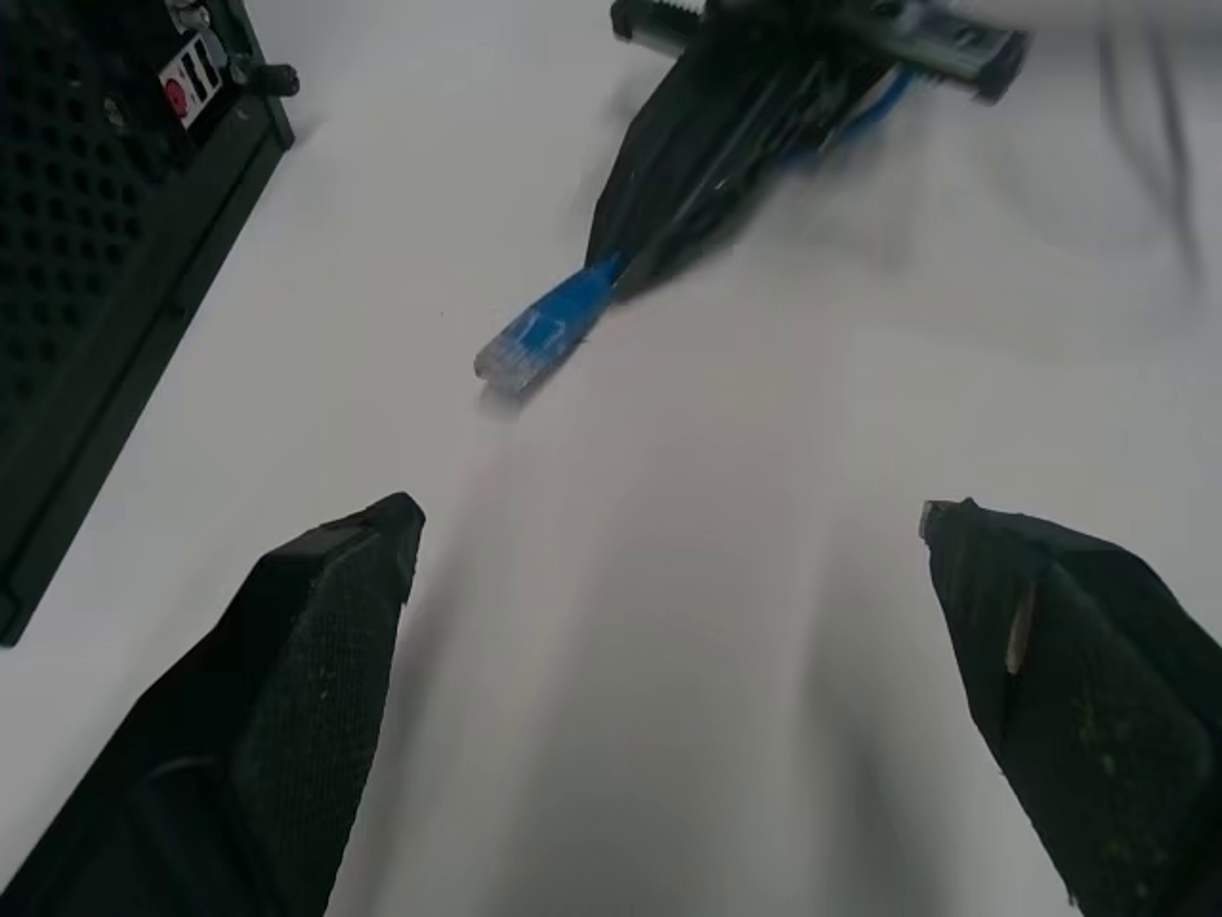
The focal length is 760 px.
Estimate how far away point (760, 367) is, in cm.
17.9
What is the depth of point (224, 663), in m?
0.064
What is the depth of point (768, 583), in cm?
14.7
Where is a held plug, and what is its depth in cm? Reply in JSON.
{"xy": [541, 333], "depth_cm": 17.5}
